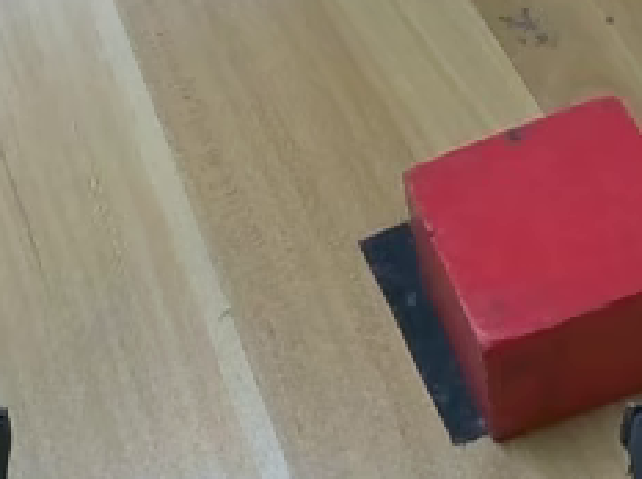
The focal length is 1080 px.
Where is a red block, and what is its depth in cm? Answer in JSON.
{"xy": [568, 268], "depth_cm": 18.3}
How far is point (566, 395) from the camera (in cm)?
20.2
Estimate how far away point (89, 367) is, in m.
0.25
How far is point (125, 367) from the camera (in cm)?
24.6
